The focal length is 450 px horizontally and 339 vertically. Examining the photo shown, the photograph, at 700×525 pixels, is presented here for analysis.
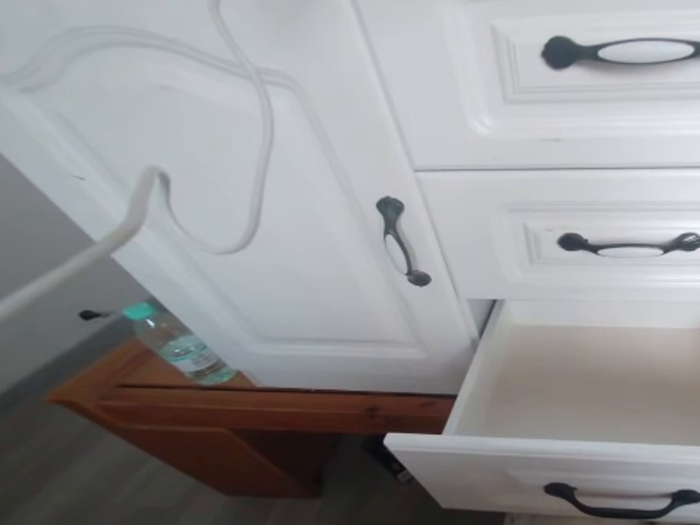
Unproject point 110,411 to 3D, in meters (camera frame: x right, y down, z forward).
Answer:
(-0.392, 0.365, 1.070)

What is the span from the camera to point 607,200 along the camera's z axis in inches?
14.54

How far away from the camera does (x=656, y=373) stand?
0.490 m

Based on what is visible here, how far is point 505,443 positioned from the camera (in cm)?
34.3

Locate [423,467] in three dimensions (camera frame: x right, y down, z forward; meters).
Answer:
(0.057, 0.250, 0.414)

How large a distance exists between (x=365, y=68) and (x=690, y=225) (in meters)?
0.315

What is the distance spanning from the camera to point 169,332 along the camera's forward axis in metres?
0.971

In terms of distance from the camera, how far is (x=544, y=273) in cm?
60.8

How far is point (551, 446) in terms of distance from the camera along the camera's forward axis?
326 millimetres

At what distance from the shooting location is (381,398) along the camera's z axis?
78.2cm

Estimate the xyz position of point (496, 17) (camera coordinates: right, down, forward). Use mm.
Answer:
(95, -220, 318)

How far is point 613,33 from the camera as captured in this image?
28.2 centimetres

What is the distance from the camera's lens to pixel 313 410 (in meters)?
0.852
